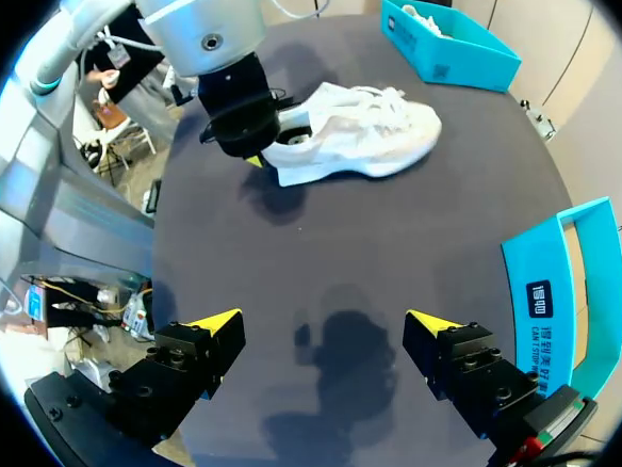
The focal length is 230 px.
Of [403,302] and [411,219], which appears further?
[411,219]

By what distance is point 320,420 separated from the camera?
25.1 centimetres

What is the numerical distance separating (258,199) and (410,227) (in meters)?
0.249

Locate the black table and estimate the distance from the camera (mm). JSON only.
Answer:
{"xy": [321, 238], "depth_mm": 332}

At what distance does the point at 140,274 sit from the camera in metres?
0.652

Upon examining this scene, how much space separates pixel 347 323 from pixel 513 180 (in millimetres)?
425

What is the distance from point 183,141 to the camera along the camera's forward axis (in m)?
0.454

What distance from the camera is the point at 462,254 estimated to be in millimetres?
289

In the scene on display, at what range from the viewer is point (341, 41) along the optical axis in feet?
1.641

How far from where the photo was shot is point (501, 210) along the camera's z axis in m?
0.294

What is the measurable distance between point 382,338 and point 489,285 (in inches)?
7.63

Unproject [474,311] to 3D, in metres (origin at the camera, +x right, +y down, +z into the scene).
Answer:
(0.248, 0.121, 0.260)

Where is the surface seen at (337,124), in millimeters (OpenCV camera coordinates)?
(34, -151, 283)

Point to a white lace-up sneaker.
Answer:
(358, 134)

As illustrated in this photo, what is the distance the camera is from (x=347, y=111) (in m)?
0.287

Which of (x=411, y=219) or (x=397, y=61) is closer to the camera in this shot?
(x=411, y=219)

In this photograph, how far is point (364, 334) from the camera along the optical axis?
283 millimetres

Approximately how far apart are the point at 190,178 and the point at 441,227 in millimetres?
480

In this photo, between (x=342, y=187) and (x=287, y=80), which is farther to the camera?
(x=287, y=80)
